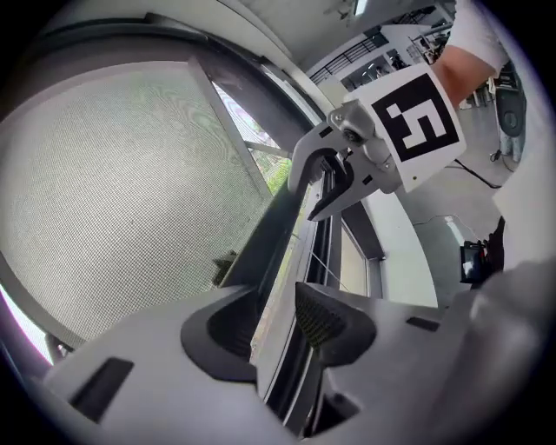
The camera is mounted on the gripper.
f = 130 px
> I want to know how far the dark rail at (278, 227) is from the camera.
Approximately 0.136 m
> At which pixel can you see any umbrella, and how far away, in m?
Not found
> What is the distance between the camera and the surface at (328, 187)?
Approximately 0.370 m
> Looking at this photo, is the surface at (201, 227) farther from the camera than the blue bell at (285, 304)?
Not in this picture
